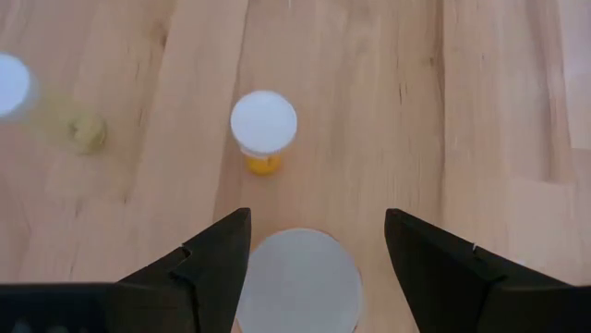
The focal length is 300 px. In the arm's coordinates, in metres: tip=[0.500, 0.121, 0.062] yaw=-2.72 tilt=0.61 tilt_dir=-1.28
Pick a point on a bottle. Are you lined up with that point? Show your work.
Bottle: at (66, 124)
Going straight down, the gripper lands at: (301, 228)
Gap right in the image ≈ -0.123 m
Gap up in the image ≈ 0.049 m
Image right, in the arm's axes = (cos(yaw), sin(yaw)) = (cos(-2.72), sin(-2.72)) = (-0.912, -0.409)
Image up, in the arm's axes = (-sin(yaw), cos(yaw)) = (0.409, -0.912)
Move = gap right · image right + gap up · image up = -0.123 · (-0.912, -0.409) + 0.049 · (0.409, -0.912) = (0.132, 0.006) m
New position = tip + move = (0.500, 0.121) + (0.132, 0.006) = (0.632, 0.127) m
Distance to move = √(0.132² + 0.006²) = 0.132 m
Lined up (within 0.02 m)? 0.132 ≥ 0.02, so no
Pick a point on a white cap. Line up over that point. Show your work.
White cap: at (263, 119)
Going straight down, the gripper lands at: (301, 228)
Gap right in the image ≈ -0.023 m
Gap up in the image ≈ 0.040 m
Image right, in the arm's axes = (cos(yaw), sin(yaw)) = (cos(-2.72), sin(-2.72)) = (-0.912, -0.409)
Image up, in the arm's axes = (-sin(yaw), cos(yaw)) = (0.409, -0.912)
Move = gap right · image right + gap up · image up = -0.023 · (-0.912, -0.409) + 0.040 · (0.409, -0.912) = (0.037, -0.027) m
New position = tip + move = (0.500, 0.121) + (0.037, -0.027) = (0.537, 0.094) m
Distance to move = √(0.037² + (-0.027)²) = 0.046 m
Lined up already (within 0.02 m)? 0.046 ≥ 0.02, so no
